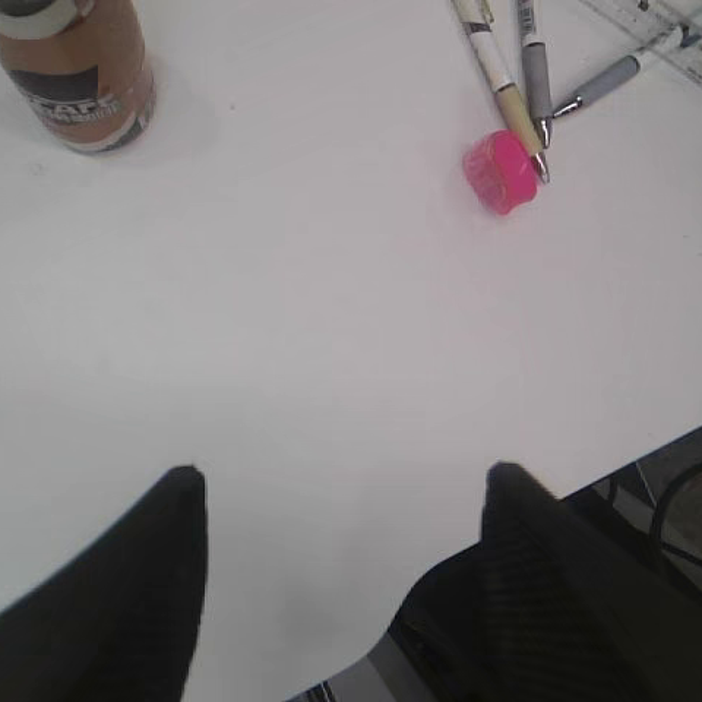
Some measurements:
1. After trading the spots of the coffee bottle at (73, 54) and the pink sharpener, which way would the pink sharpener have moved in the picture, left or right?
Left
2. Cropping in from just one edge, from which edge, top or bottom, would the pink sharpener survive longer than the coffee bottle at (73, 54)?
Top
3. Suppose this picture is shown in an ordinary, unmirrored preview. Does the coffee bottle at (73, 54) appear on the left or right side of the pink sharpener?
Left
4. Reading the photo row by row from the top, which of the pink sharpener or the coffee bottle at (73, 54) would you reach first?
The coffee bottle
